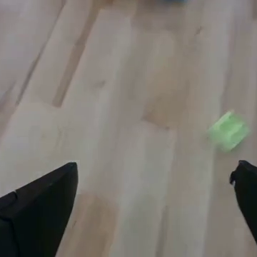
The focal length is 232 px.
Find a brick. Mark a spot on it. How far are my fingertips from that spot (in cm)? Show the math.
Where the fingertips would meet: at (154, 170), depth ~ 11.0 cm
Brick: at (229, 130), depth ~ 24.8 cm
Ahead = object depth - fingertip depth = 24.8 - 11.0 = 13.8 cm
Right of the fingertips ~ 9.4 cm
Down from the fingertips ~ -1.9 cm
Straight-line distance = sqrt(ahead**2 + right**2 + down**2) = sqrt(13.8**2 + 9.4**2 + (-1.9)**2) = 16.8 cm
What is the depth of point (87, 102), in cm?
25.6
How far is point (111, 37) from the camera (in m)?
0.289
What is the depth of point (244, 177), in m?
0.095
